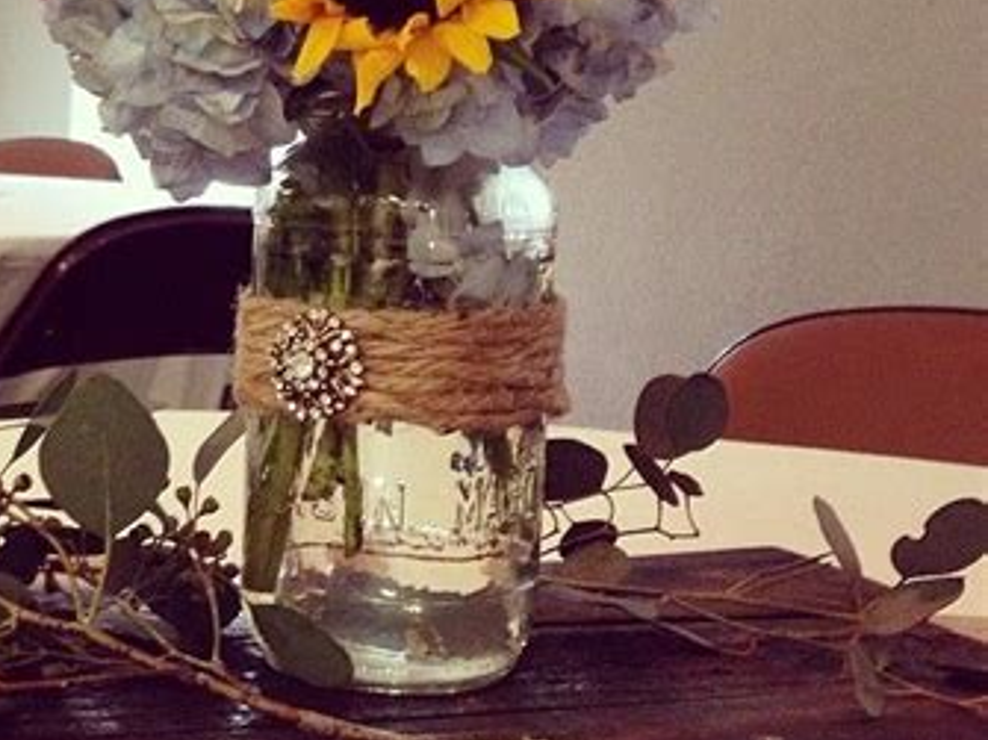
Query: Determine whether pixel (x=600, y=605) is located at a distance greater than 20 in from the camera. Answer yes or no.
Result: Yes.
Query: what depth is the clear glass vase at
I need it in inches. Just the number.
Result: 42.4
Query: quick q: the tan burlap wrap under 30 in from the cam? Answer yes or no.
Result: No.
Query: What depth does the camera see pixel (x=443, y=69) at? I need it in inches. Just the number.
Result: 40.3
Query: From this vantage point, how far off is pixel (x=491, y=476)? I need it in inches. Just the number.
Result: 42.7
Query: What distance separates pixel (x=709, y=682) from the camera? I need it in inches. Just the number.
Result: 43.3
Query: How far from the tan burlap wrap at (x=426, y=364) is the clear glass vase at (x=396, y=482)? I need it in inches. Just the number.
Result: 1.7
